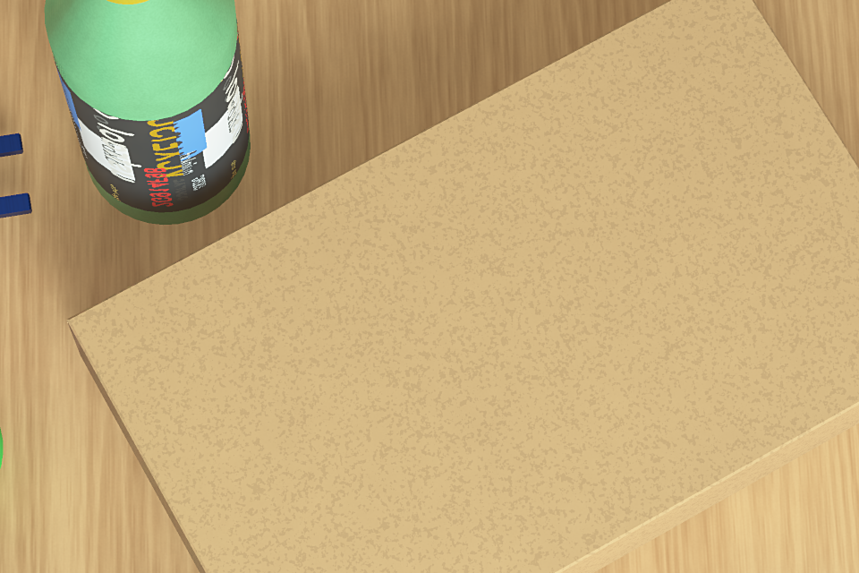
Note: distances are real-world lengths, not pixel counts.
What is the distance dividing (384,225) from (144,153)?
0.276ft

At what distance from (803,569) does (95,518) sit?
0.790 feet

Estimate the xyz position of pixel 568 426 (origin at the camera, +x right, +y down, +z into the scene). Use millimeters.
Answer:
(45, 46, 917)

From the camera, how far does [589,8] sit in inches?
39.74

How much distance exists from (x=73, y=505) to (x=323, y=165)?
148 mm

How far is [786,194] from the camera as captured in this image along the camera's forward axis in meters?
0.940

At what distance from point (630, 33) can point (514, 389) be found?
0.130 m

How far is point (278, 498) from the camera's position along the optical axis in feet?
2.979

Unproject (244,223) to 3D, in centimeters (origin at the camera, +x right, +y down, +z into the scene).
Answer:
(-6.5, -2.2, 98.5)

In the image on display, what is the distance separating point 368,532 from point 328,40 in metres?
0.194

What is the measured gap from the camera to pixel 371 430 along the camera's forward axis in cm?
91.5

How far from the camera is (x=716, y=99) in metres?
0.948

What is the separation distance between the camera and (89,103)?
875 millimetres

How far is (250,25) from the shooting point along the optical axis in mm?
1004

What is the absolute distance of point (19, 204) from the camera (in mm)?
972

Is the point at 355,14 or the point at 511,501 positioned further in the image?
the point at 355,14

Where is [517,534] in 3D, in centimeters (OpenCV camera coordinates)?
(2.8, 8.0, 90.7)

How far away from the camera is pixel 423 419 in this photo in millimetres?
916

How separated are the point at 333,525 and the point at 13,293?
15.2 cm

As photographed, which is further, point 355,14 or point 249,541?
point 355,14
